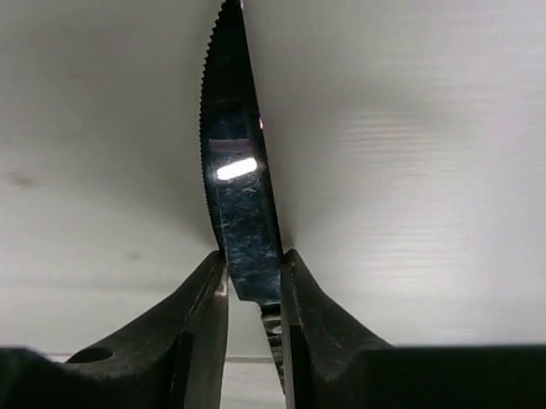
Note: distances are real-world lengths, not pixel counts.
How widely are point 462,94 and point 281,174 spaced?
0.04 meters

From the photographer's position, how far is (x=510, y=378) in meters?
0.03

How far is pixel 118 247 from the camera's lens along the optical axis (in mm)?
163

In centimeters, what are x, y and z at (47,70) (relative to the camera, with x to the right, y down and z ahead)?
(-4.4, -2.6, 9.5)

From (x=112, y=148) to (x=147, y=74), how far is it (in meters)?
0.03

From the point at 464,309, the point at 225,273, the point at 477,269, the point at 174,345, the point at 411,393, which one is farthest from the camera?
the point at 464,309

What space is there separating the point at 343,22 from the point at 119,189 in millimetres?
78

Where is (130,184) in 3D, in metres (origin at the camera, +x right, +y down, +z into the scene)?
(-0.037, -0.005, 0.129)

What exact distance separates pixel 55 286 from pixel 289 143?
13.7 cm

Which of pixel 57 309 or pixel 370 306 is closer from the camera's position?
pixel 370 306

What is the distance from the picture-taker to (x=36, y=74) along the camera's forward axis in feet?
0.32

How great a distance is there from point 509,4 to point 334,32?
1.09 inches

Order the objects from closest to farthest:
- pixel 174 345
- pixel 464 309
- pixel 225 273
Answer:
pixel 174 345 < pixel 225 273 < pixel 464 309

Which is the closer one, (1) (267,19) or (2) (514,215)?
(1) (267,19)

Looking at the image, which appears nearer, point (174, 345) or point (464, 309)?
point (174, 345)

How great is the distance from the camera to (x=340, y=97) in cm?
9.6

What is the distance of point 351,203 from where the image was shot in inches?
5.14

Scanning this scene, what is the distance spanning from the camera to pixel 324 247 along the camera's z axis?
15.3 cm

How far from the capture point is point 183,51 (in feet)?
0.29

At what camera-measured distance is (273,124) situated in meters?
0.10

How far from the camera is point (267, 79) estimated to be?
3.65 inches

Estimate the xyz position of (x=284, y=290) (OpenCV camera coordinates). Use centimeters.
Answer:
(0.3, 1.9, 11.0)
